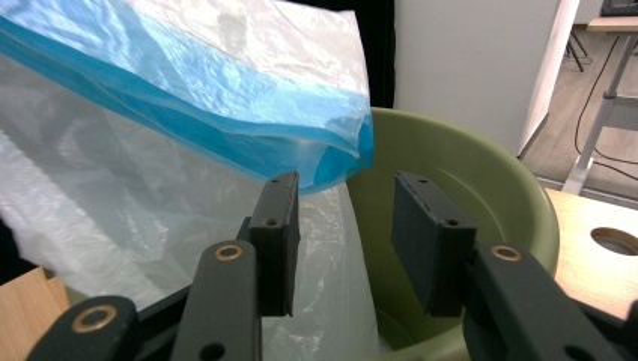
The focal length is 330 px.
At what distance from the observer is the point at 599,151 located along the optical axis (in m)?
1.83

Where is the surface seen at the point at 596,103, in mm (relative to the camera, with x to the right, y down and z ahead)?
(2074, -573, 2420)

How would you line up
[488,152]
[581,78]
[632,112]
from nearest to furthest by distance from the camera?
1. [488,152]
2. [632,112]
3. [581,78]

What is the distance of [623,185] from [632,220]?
1528 millimetres

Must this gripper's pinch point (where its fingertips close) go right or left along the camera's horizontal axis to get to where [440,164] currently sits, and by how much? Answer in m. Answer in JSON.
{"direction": "right", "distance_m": 0.073}

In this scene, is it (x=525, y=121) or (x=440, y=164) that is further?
(x=525, y=121)

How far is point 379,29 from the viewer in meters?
1.55

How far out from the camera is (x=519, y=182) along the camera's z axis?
154 mm

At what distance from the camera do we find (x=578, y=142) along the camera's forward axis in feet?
6.29

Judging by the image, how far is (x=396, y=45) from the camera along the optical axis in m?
1.85

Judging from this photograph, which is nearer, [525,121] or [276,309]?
[276,309]

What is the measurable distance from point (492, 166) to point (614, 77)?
1749mm

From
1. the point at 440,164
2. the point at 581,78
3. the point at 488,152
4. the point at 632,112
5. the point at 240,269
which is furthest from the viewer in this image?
the point at 581,78

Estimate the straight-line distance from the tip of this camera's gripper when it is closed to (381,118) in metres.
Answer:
0.14

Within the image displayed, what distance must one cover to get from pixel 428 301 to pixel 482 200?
0.13 meters

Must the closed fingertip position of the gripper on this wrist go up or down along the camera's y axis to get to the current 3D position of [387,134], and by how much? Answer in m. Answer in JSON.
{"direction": "up", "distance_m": 0.040}

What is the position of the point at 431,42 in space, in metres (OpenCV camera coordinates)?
(0.599, -0.728, 1.730)

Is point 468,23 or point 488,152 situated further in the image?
point 468,23

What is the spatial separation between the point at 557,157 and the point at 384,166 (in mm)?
1980

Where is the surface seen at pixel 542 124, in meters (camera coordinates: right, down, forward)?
(1.439, -0.358, 2.086)

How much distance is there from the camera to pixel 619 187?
1.52 meters

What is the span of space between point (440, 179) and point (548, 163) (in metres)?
1.90

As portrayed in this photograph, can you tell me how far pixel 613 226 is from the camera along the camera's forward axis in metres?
0.40

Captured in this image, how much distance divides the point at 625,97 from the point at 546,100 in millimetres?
587

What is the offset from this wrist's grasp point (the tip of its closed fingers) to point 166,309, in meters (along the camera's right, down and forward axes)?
(-0.037, 0.018, -0.052)

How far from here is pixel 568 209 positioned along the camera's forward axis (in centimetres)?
43.7

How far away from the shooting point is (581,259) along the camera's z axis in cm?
36.1
